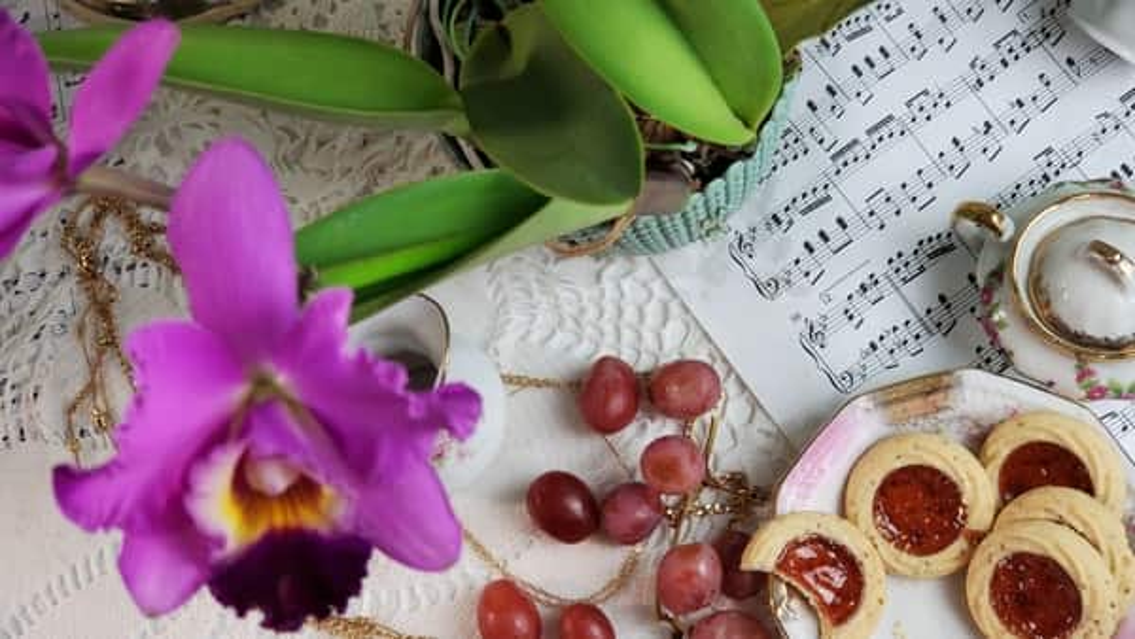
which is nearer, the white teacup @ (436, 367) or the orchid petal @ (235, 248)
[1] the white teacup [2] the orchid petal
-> [2]
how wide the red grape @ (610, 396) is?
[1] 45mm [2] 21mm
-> [2]
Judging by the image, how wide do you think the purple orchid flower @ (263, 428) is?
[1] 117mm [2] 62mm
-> [1]
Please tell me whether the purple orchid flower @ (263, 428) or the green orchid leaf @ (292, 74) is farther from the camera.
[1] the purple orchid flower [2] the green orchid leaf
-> [2]
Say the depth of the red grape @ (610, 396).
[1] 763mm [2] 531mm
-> [1]
